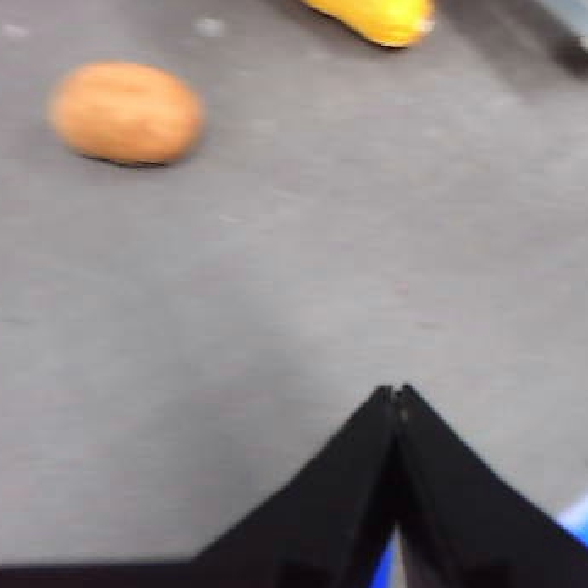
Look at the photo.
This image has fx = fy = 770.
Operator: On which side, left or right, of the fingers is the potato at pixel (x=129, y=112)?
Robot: Left.
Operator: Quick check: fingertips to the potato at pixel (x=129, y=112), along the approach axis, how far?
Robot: 14.1 in.
